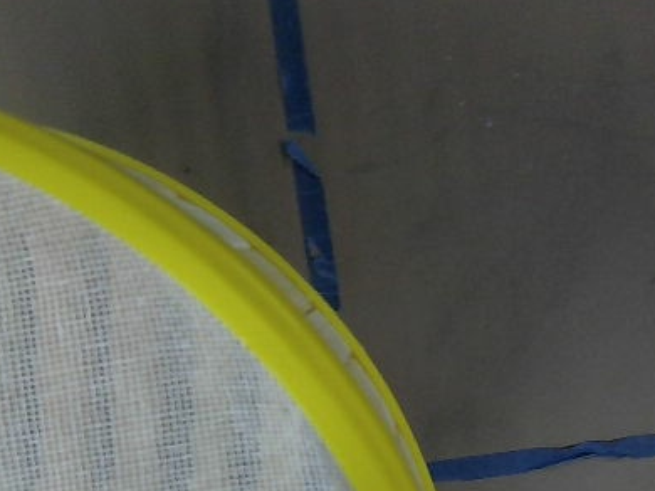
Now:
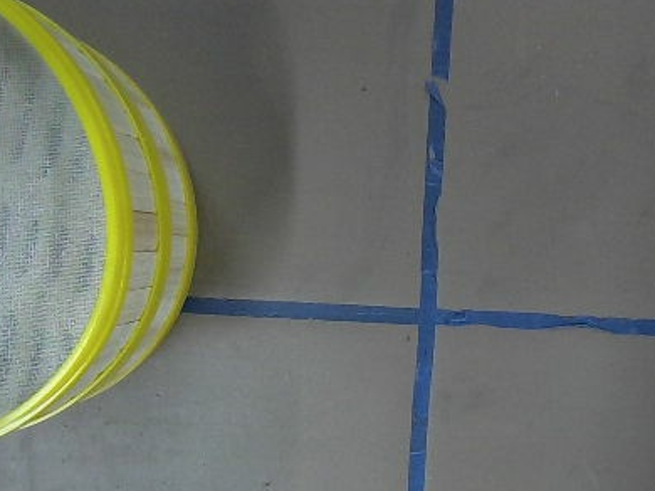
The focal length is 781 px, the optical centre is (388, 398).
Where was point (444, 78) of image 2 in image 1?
[308, 130]
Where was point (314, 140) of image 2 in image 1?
hidden
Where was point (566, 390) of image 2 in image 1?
out of view
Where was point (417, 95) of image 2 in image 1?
[273, 165]
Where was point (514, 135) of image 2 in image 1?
[435, 198]
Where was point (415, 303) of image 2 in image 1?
hidden
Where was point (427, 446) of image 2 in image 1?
out of view
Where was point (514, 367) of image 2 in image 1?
out of view
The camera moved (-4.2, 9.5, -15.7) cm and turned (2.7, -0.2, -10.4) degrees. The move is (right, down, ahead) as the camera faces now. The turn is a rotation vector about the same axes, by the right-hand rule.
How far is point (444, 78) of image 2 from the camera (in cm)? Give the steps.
In image 1: (308, 130)
Lens distortion: small
With the camera's turn undone = (308, 130) rotated by (-2.7, 0.2, 10.4) degrees = (358, 161)
Parallax in x = 358 - 444 = -86 px
Pixels from centre = 358 - 388 = -30 px
Depth = (focal length * move right - pixels from centre * move ahead) / parallax = (781 * (-4.2) - (-30) * (-15.7)) / (-86) = (-3280.2 - 471) / (-86) = -3751.2 / (-86) = 43.6 cm
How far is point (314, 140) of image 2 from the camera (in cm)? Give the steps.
In image 1: hidden, so can't triangulate
Estimated depth ≈ 44.6 cm
